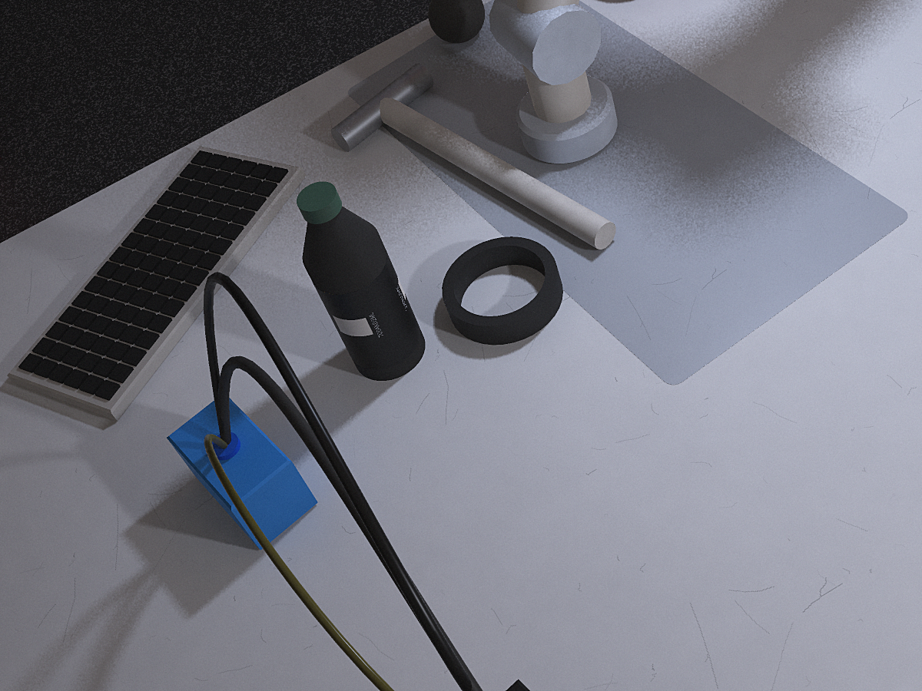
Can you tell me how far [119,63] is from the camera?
3035 millimetres

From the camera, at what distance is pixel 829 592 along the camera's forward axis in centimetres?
81.1

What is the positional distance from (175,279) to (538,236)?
0.331 meters

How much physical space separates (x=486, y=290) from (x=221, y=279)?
35.6 cm

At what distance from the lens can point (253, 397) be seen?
41.11 inches

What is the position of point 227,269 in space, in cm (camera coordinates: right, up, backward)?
(-21.0, 6.9, -113.9)

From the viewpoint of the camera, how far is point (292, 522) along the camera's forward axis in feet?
3.115

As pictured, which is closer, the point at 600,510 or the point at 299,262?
the point at 600,510

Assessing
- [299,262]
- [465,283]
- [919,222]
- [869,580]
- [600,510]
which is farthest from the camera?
[299,262]

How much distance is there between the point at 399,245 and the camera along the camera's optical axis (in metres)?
1.114

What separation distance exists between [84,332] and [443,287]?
333mm

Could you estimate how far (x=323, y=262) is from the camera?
0.923 metres

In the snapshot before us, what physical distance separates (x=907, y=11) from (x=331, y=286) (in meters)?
0.596

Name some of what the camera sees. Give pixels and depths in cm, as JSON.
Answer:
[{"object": "bottle", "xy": [359, 286], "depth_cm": 93.5}, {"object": "keyboard", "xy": [155, 281], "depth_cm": 114.0}]

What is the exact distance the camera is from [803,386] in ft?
3.000

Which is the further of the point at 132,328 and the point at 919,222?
the point at 132,328

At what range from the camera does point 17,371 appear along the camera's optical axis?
1.115 m

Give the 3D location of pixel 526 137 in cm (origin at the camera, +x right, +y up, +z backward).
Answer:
(5.8, 18.5, -112.0)
